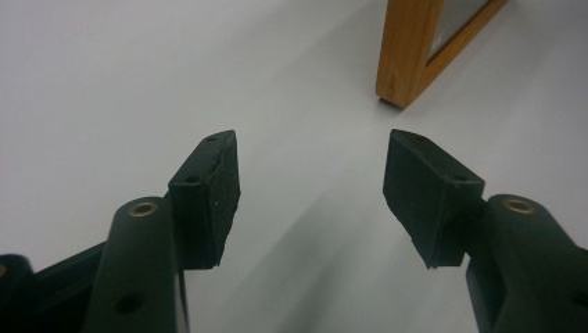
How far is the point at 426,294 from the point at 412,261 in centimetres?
1.3

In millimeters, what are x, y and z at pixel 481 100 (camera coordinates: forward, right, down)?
(179, 112, -40)

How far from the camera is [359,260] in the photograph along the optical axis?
0.414ft

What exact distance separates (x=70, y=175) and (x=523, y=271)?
0.183 m

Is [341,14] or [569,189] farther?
[341,14]

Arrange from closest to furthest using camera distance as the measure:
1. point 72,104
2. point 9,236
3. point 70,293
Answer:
1. point 70,293
2. point 9,236
3. point 72,104

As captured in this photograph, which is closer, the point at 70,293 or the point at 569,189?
the point at 70,293

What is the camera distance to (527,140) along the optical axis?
0.529ft

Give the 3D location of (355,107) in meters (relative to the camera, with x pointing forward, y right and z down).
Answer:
(0.176, 0.036, -0.035)

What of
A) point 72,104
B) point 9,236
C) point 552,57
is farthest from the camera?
point 552,57

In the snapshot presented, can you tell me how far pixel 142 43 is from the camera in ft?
0.700

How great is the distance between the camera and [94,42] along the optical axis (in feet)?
0.707

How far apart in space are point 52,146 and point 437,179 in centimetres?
18.9

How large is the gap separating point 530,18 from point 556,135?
12.1 cm

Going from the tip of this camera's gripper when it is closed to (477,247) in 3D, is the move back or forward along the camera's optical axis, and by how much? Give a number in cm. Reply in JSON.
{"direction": "back", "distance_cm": 3.7}

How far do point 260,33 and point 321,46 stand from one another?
0.046 meters

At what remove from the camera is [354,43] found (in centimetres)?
21.1

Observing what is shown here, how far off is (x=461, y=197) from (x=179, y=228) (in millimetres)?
70

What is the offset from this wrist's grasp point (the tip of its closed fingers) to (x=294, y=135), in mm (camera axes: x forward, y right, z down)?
(57, -4, -12)

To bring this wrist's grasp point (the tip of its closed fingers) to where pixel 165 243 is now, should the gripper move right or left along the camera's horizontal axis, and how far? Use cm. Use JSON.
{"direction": "left", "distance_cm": 3.1}

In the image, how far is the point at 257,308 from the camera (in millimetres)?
116

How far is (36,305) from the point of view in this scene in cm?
6.0

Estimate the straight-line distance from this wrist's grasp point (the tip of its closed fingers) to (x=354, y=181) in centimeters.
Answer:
4.9

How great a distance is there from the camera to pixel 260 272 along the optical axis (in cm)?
12.4

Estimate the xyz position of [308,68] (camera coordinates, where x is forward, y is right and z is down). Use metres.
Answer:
(0.196, 0.009, -0.064)

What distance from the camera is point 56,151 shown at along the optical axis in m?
0.160
